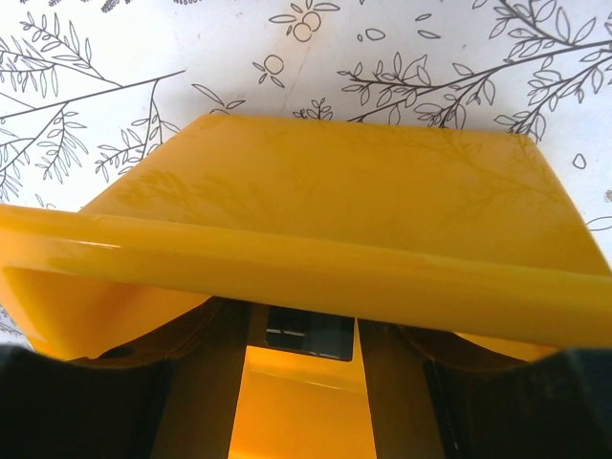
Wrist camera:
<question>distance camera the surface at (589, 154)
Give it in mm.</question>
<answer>106 millimeters</answer>
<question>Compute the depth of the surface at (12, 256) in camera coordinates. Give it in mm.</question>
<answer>73 millimeters</answer>
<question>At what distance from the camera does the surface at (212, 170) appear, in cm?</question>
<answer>9.2 centimeters</answer>
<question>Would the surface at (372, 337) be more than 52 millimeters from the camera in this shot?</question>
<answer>yes</answer>
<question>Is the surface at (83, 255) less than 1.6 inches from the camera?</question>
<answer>no</answer>
